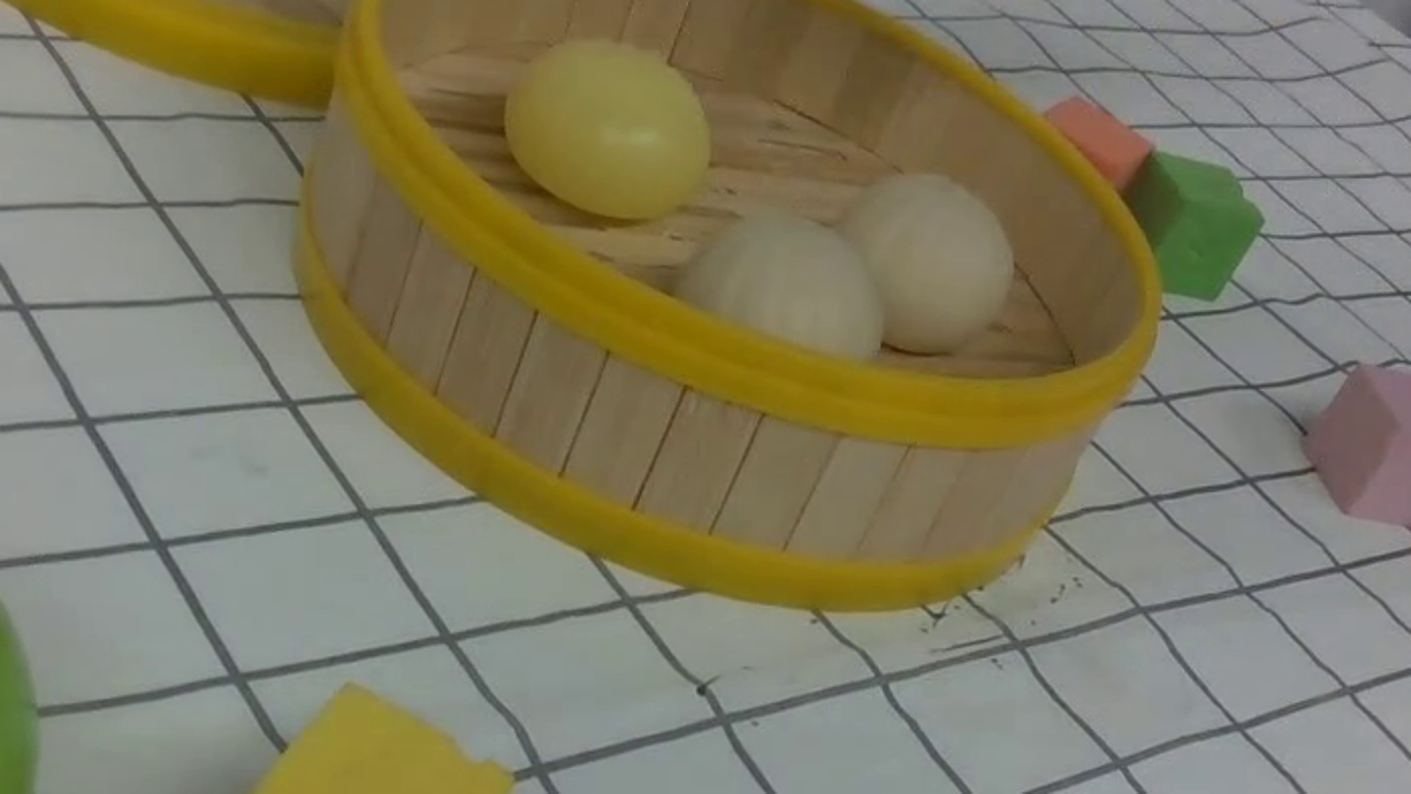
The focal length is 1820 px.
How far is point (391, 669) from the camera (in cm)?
37.3
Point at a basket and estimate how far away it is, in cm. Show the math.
Location: (790, 477)
Endpoints: (335, 94), (1084, 446)
Size in pixels = √((1084 − 335)² + (446 − 94)²) = 828 px
Real size ≈ 19.5 cm
Distance from the camera = focal length × real size ÷ size in pixels = 1820 × 19.5 ÷ 828 = 42.9 cm
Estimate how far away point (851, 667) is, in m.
0.424
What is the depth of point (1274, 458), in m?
0.569
